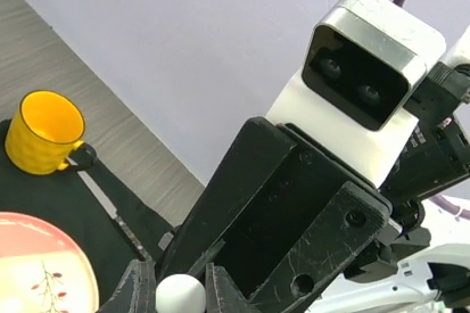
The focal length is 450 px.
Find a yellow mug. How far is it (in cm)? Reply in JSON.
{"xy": [47, 124], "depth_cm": 60.6}
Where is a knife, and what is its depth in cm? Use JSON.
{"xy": [92, 186], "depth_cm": 67.7}
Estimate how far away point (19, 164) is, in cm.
61.1
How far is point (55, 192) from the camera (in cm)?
63.3
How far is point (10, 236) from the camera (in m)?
0.559
